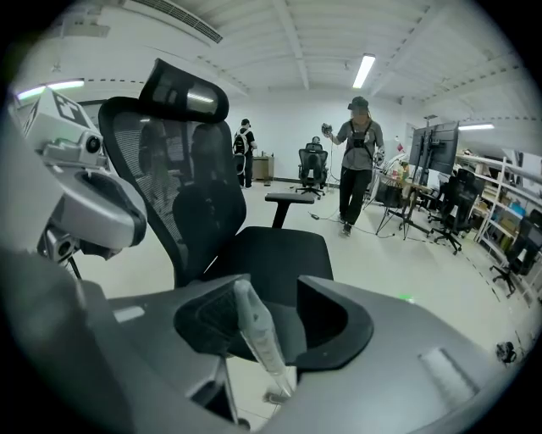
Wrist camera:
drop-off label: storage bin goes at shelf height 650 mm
> Tell me which of the point at (273, 128) and the person near (360, 153) is more distant from the lens.
the point at (273, 128)
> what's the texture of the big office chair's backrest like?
it's a see-through mesh.
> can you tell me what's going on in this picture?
it's a fisheye view of a bright white workspace with a black office chair up close, people standing further back, and shelves and screens on the right.
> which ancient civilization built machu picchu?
the inca
> depth from camera for the point at (280, 323)
Measure in mm.
280 millimetres
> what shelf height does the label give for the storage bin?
650 mm
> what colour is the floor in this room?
white or off-white
